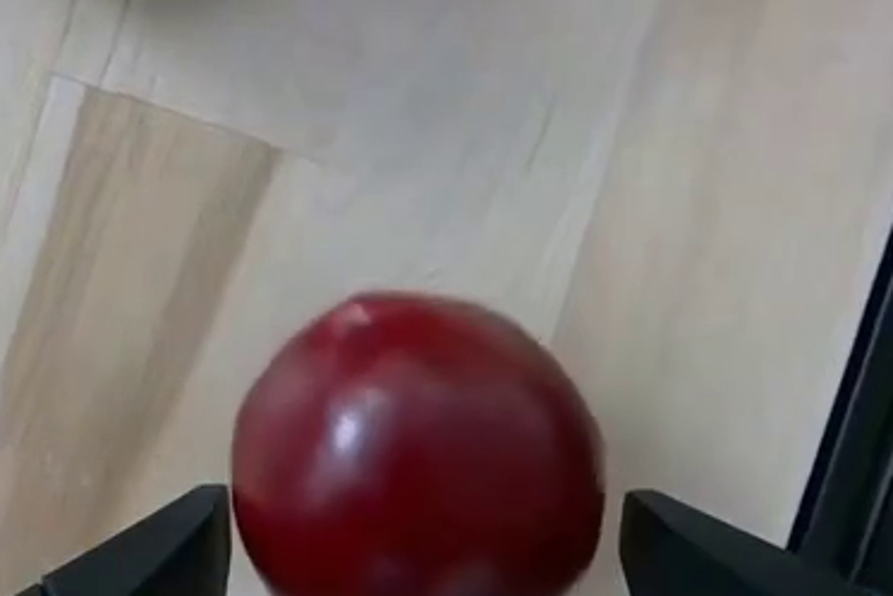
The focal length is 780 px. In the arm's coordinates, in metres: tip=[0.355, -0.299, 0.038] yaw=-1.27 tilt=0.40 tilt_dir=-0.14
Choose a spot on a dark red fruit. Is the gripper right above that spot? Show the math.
Dark red fruit: pixel (417, 477)
Spot straight below the gripper: (423, 529)
Offset right in the picture ≈ -0.004 m
Offset up in the picture ≈ 0.010 m
Picture right, in the arm's axes = (cos(yaw), sin(yaw)) = (cos(-1.27), sin(-1.27)) = (0.296, -0.955)
Picture up, in the arm's axes = (-sin(yaw), cos(yaw)) = (0.955, 0.296)
Move = offset right × picture right + offset up × picture up = -0.004 × (0.296, -0.955) + 0.010 × (0.955, 0.296) = (0.008, 0.007) m
New position = tip + move = (0.355, -0.299) + (0.008, 0.007) = (0.363, -0.292) m
Distance to move = √(0.008² + 0.007²) = 0.011 m
Lined up (within 0.02 m)? 0.011 < 0.02, so yes
